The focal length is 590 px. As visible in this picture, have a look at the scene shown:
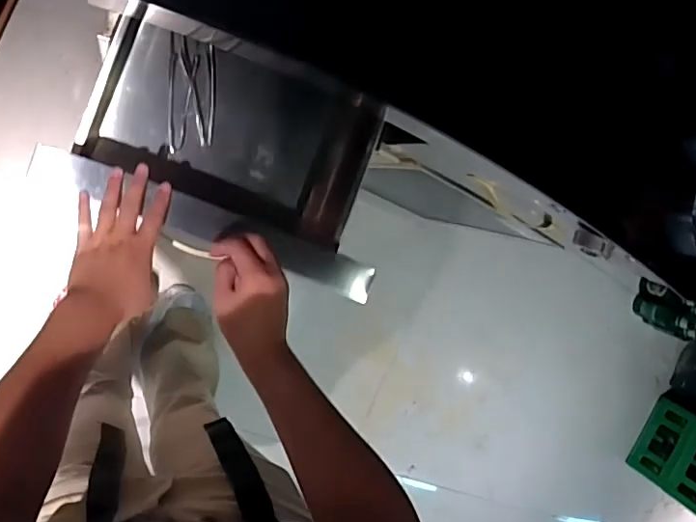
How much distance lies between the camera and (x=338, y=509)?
0.437 meters

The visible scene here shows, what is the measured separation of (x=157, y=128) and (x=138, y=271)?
0.791 feet

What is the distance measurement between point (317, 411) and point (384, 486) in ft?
0.303

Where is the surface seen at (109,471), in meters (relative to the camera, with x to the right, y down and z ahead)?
(-0.223, 0.203, 0.509)

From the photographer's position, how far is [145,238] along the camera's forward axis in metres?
0.539

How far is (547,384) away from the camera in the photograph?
1.894 metres

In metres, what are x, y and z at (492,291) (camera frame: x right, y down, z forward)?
(0.426, 0.079, 1.688)

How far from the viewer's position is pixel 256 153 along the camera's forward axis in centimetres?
72.9

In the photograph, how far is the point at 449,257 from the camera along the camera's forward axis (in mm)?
1595

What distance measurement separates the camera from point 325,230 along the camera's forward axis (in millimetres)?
766

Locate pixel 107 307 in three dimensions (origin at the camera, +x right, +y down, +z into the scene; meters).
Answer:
(-0.207, 0.039, 0.480)

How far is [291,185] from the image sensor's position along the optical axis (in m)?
0.755

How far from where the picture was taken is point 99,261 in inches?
19.86

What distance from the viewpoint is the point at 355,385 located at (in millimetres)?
1494
